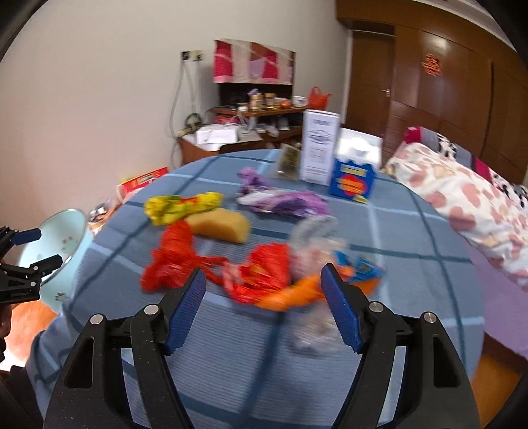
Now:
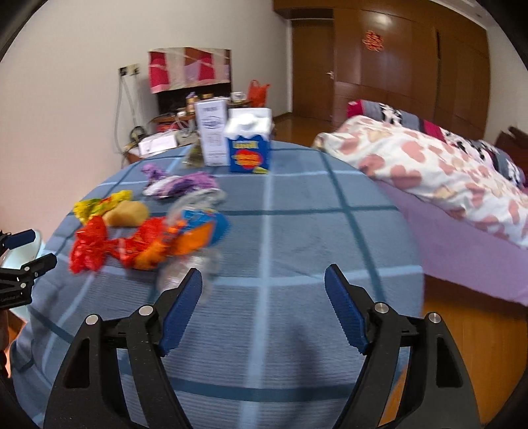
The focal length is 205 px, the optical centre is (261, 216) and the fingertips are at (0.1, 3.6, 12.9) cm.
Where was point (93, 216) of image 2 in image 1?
[174, 219]
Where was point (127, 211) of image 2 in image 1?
[226, 222]
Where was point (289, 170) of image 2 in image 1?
[386, 205]
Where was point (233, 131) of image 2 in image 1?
[345, 154]
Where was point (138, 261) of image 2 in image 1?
[268, 301]
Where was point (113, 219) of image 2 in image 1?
[203, 228]
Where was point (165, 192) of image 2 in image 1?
[269, 207]
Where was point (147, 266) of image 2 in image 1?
[279, 308]
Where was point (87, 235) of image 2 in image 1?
[175, 246]
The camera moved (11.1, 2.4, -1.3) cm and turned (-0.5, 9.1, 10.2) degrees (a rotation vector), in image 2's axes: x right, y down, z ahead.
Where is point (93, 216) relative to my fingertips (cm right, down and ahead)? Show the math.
Same point in image 1: (174, 219)
Lens distortion: too large to triangulate
Depth ≈ 21.7 cm
Right of the camera ≈ -23.9 cm
Down from the camera ≈ 0.0 cm
From the fingertips = (right, down, depth) - fingertips = (-23.9, 0.0, 21.7) - (0.1, 3.6, 12.9) = (-24.0, -3.6, 8.8) cm
If I closed now, would that point be between the fingertips? no
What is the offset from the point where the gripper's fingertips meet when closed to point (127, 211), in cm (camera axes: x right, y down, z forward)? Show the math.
Same point in image 1: (226, 222)
Lens distortion: too large to triangulate
Depth ≈ 24.0 cm
Right of the camera ≈ -18.7 cm
Down from the camera ≈ -0.8 cm
From the fingertips = (right, down, depth) - fingertips = (-18.7, -0.8, 24.0) - (0.1, 3.6, 12.9) = (-18.8, -4.4, 11.1) cm
If I closed now, would that point be between the fingertips? no
